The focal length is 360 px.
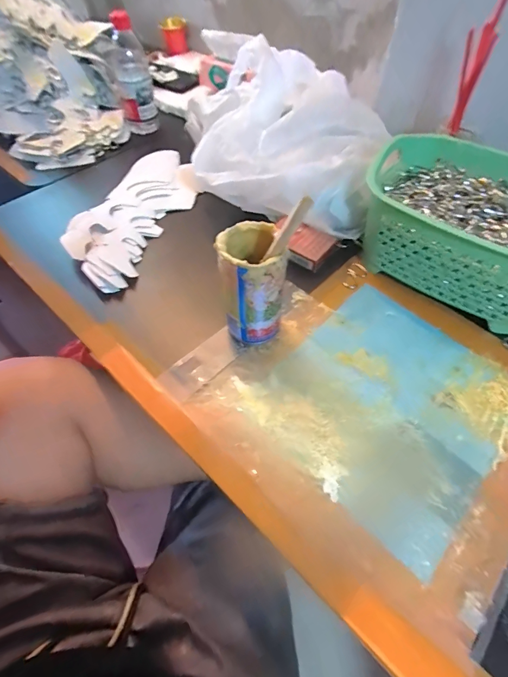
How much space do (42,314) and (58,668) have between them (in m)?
1.277

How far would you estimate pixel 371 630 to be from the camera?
27.2 cm

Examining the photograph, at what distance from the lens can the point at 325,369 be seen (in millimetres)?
403

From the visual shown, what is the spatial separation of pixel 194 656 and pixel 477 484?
1.076ft

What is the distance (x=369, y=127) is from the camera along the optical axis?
55.3 centimetres

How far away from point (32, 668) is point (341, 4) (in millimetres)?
1039

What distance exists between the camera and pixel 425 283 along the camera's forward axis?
0.447m

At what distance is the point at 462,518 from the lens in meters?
0.313

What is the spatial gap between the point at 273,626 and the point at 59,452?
1.086ft

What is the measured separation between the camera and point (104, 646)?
351 mm

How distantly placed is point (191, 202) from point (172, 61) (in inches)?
21.11

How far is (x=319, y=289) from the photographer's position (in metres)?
0.483

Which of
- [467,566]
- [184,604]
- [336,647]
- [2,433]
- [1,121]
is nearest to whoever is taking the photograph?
[467,566]

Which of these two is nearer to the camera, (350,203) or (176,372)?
(176,372)

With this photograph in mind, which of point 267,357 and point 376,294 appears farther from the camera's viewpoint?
point 376,294

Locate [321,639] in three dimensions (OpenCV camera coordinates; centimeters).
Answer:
(16.5, 73.8, 88.5)

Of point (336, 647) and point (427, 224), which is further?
point (336, 647)

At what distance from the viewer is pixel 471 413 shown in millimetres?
374

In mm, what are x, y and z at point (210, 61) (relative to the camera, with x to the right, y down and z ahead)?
(-90, -569, 742)

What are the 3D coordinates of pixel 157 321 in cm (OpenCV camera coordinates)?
(-13.2, -2.3, 49.2)

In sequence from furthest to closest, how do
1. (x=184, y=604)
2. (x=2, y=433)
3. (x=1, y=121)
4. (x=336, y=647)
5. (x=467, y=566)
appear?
(x=336, y=647) → (x=1, y=121) → (x=184, y=604) → (x=2, y=433) → (x=467, y=566)

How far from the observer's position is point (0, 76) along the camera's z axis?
0.670 m

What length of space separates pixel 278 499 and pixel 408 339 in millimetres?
240
